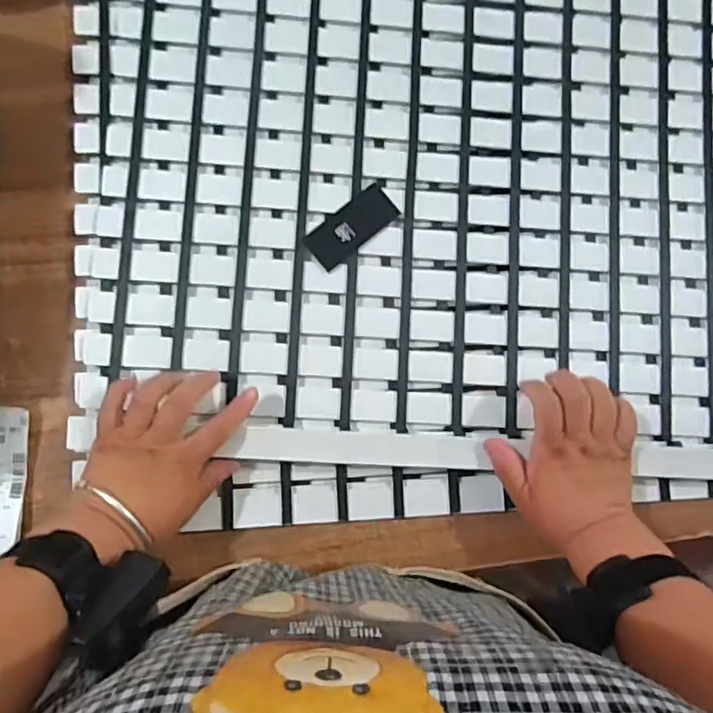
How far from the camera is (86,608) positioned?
1.264 ft

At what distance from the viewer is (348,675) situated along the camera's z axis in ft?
0.696

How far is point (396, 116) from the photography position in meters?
0.571

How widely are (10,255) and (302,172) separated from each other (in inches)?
10.72

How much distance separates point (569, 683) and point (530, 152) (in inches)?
19.47

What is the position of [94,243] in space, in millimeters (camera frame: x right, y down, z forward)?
(-235, -102, 535)

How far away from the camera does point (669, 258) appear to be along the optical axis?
0.575 m

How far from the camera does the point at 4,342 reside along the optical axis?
0.531 m

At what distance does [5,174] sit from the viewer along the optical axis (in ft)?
1.770

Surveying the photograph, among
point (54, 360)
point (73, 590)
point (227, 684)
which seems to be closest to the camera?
point (227, 684)

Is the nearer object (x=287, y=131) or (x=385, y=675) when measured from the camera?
(x=385, y=675)

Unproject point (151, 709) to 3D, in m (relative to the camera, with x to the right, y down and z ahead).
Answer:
(-0.066, 0.113, 0.191)

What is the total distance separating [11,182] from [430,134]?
1.271 feet

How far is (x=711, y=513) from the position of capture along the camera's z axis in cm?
56.7

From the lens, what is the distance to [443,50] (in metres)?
0.581

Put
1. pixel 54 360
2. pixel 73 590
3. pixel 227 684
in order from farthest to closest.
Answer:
pixel 54 360 → pixel 73 590 → pixel 227 684

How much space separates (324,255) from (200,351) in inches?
5.55

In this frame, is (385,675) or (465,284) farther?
(465,284)

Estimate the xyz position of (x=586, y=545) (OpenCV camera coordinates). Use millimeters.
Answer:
(181, 149, 466)

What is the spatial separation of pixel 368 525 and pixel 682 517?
0.978 feet

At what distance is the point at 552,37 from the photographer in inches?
23.46

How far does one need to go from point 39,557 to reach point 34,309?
0.784ft
